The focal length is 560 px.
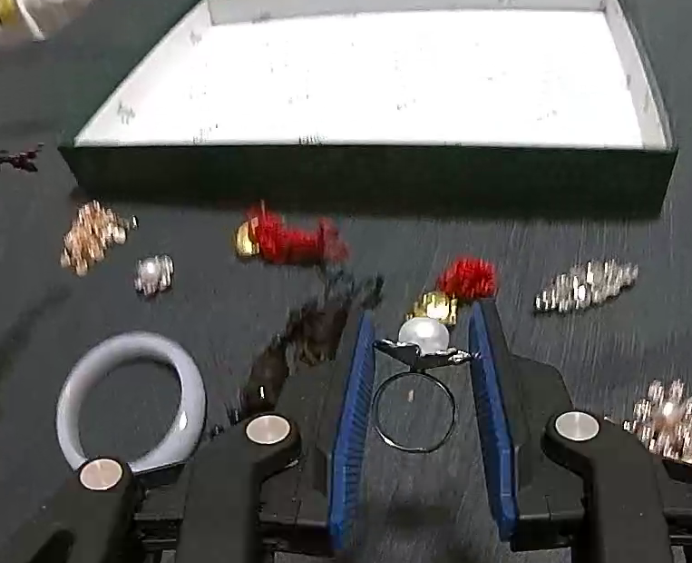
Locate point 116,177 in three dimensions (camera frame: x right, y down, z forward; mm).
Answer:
(-134, -54, 298)

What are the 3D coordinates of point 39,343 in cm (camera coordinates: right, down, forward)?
(-15.2, 3.6, 24.6)

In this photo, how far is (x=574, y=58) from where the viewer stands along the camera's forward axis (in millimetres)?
307

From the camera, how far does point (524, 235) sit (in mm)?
232

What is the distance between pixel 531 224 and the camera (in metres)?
0.236

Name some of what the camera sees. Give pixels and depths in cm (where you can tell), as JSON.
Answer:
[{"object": "pearl brooch", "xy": [673, 415], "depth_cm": 15.1}, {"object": "white bangle", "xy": [132, 398]}, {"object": "crystal brooch", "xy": [584, 285], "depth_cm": 20.4}, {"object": "pearl ring", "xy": [415, 376]}, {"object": "tray", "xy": [371, 172], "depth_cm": 24.7}]

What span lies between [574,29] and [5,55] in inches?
23.33

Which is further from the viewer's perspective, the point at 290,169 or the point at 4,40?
the point at 4,40

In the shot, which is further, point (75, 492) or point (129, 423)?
point (129, 423)

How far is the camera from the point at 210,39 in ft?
1.367

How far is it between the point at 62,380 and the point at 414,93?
0.248 meters

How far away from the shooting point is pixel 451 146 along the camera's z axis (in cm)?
22.4

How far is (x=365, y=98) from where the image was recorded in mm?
317

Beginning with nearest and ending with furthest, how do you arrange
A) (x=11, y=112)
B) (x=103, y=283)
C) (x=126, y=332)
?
(x=126, y=332) < (x=103, y=283) < (x=11, y=112)

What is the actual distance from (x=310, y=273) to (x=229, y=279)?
0.038 m

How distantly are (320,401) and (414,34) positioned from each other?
333 millimetres

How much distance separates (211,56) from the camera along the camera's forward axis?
0.396m

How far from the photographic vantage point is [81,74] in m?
0.427
